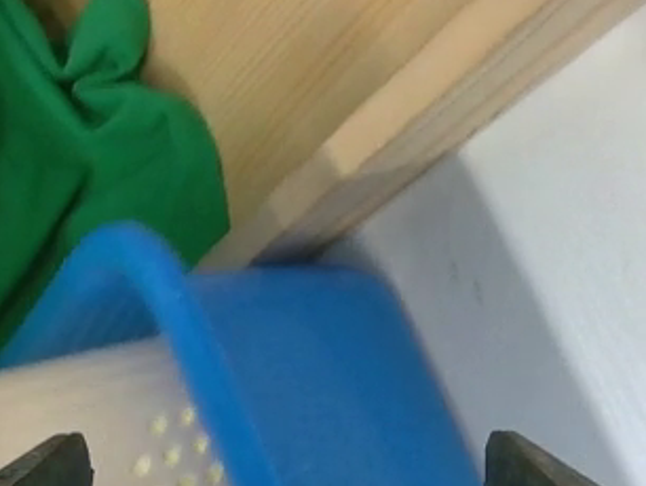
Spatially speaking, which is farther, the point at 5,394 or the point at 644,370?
the point at 644,370

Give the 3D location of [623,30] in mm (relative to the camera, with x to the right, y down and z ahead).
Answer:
(92, -65, 265)

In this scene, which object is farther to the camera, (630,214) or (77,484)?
(630,214)

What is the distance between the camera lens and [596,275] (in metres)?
0.282

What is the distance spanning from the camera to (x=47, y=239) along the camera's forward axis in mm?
460

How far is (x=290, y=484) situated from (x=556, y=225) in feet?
0.424

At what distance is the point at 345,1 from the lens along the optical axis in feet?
1.106

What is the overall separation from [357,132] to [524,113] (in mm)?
60

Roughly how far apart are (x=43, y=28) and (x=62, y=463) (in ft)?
1.281

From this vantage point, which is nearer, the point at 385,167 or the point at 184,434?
the point at 184,434

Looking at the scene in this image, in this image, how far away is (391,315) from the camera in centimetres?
33.5

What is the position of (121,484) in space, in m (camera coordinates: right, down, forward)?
(-0.059, 0.070, 0.232)

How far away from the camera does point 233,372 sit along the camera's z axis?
0.240 m

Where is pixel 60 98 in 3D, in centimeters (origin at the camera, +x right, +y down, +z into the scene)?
(-13.4, -7.3, 42.5)

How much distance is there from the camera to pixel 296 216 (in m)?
0.305

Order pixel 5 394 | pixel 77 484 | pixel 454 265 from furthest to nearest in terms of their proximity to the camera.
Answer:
pixel 454 265, pixel 5 394, pixel 77 484

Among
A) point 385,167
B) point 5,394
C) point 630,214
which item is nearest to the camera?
point 5,394

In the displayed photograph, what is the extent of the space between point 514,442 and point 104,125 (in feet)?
1.083

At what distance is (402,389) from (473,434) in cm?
3.9

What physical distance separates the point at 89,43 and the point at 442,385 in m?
0.246

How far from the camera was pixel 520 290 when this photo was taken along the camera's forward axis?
0.998ft

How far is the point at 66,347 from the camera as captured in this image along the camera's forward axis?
30.9 centimetres

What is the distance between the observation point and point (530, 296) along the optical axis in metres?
0.302
